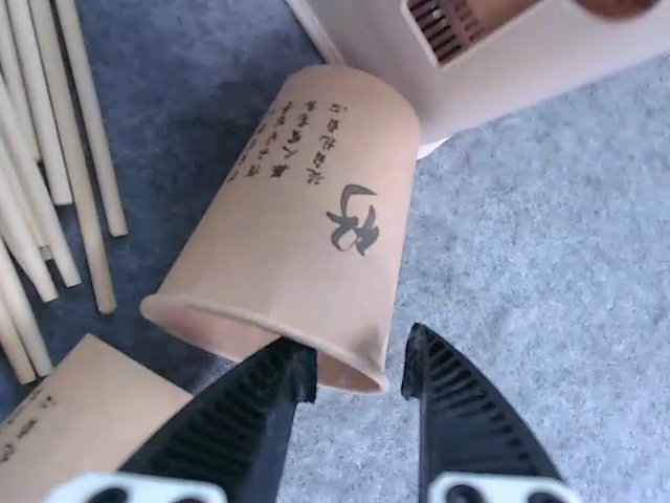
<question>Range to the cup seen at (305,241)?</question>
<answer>Roughly 11.6cm from the viewpoint.</answer>
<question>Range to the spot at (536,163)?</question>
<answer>Roughly 23.5cm from the viewpoint.</answer>
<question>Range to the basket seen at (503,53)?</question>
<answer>Roughly 12.7cm from the viewpoint.</answer>
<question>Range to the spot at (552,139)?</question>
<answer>Roughly 23.9cm from the viewpoint.</answer>
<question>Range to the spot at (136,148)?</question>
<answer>Roughly 16.5cm from the viewpoint.</answer>
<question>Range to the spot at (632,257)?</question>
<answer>Roughly 25.9cm from the viewpoint.</answer>
